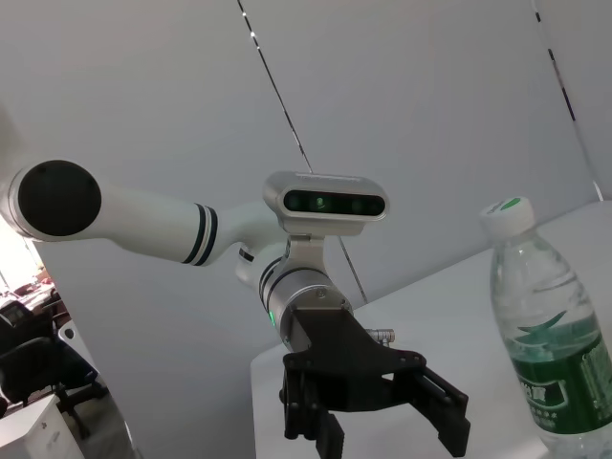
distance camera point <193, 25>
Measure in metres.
0.816 m

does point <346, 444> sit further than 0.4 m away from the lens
yes

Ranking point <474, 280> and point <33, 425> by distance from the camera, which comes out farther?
point <33, 425>

